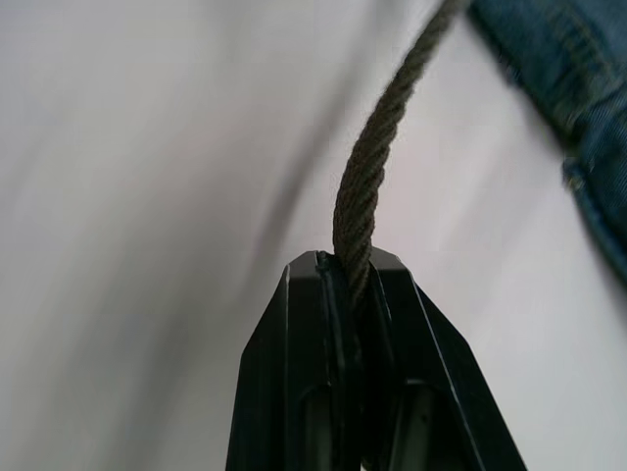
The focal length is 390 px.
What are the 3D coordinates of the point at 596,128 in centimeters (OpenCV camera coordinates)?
(14.2, -5.2, 18.8)

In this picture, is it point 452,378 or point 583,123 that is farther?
point 583,123

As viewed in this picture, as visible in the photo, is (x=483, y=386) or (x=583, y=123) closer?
(x=483, y=386)

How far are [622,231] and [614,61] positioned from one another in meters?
0.082

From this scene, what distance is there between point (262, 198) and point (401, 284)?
12.6 centimetres

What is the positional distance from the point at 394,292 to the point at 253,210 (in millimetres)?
126

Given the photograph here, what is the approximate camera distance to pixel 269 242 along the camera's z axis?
0.181 meters

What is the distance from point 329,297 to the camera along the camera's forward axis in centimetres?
6.7

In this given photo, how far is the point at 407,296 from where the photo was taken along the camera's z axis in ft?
0.220

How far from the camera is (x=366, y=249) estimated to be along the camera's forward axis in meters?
0.074

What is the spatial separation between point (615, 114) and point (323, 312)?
0.201m

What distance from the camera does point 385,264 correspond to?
0.073m

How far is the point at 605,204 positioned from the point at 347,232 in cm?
17.9

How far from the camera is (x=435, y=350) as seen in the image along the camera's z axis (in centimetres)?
6.0

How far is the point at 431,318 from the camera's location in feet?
0.213

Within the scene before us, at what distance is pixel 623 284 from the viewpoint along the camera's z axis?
192 mm

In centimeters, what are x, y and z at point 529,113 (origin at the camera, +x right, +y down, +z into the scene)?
(12.6, -6.9, 22.0)

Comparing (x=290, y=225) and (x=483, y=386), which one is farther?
(x=290, y=225)

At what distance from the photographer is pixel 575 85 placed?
19.1cm

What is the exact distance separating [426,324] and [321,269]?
0.021 metres

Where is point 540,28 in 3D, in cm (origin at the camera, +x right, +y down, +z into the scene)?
(12.1, -10.7, 19.9)
